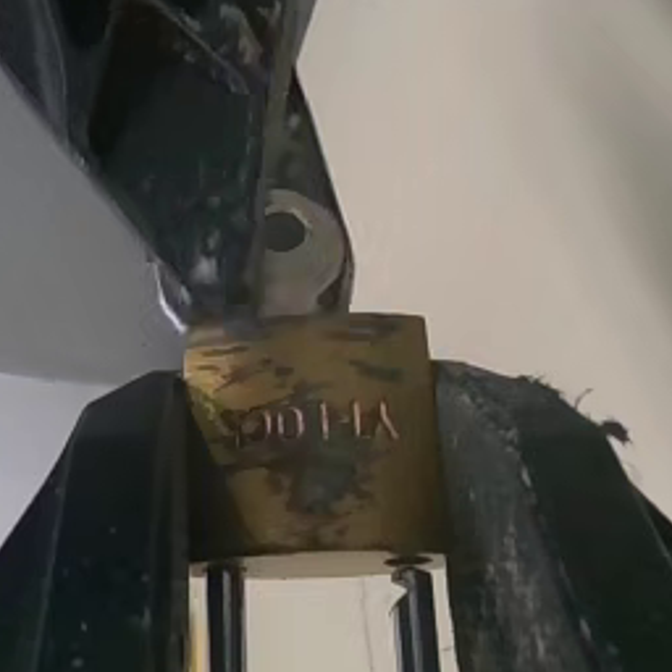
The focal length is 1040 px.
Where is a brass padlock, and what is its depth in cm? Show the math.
Pixel: (313, 408)
Endpoints: (208, 448), (436, 441)
Apparent span = sqrt((436 - 208)^2 + (448 - 441)^2) = 228 px
True span ≈ 2.0 cm
Distance = focal length * true span / apparent span = 1040 * 2.0 / 228 = 9.1 cm
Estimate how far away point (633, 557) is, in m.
0.07
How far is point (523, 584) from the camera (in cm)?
7.1
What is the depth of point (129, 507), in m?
0.07
